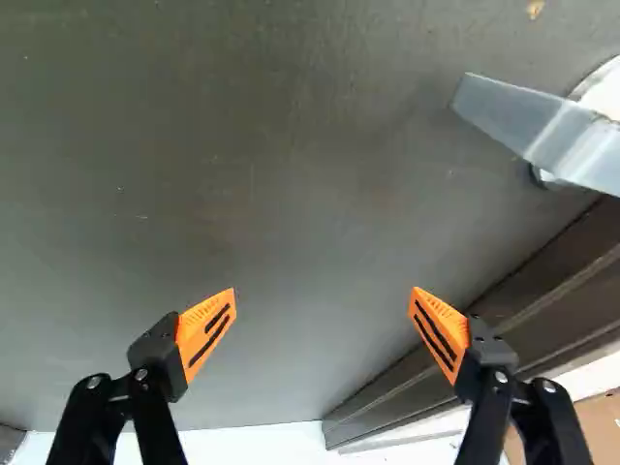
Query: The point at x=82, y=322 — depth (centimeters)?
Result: 23.7 cm
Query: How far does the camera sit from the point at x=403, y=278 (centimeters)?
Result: 23.2 cm
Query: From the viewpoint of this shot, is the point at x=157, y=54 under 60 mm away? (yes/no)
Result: no
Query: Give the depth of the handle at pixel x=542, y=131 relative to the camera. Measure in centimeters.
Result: 7.9 cm
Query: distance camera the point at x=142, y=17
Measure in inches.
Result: 3.4 in
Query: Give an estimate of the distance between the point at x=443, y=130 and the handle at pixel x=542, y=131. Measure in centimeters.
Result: 5.8 cm
